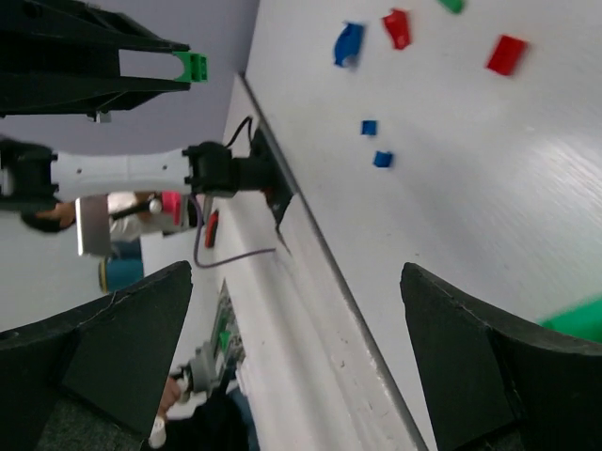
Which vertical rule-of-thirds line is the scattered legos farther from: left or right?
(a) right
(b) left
b
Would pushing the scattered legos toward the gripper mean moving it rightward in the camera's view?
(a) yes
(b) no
b
